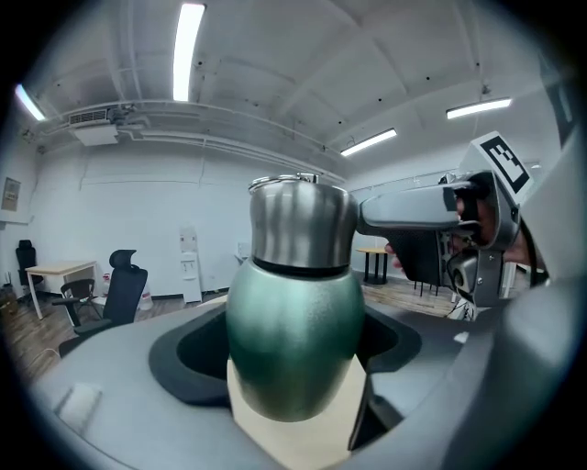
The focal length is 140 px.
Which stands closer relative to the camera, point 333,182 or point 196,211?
point 196,211

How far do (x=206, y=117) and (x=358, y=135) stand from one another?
3412mm

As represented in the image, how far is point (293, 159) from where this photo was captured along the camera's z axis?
272.4 cm

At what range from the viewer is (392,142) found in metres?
2.719

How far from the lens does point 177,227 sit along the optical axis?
193.8 centimetres

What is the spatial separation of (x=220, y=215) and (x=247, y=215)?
1.724ft

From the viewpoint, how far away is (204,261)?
2.212 meters

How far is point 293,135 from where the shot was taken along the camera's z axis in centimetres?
277.4

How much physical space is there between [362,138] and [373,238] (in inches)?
103.80

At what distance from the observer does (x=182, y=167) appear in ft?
6.378

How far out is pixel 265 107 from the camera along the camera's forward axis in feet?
7.255

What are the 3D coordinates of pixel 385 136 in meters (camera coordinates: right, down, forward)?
(1.637, -1.732, 1.875)

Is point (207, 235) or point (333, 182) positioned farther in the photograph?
point (333, 182)

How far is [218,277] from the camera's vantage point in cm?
235.3

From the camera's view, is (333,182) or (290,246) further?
(333,182)

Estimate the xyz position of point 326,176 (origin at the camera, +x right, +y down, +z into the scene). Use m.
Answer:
(0.902, -1.574, 3.580)

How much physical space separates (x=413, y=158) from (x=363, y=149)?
139.8 centimetres

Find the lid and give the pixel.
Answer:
(302, 224)
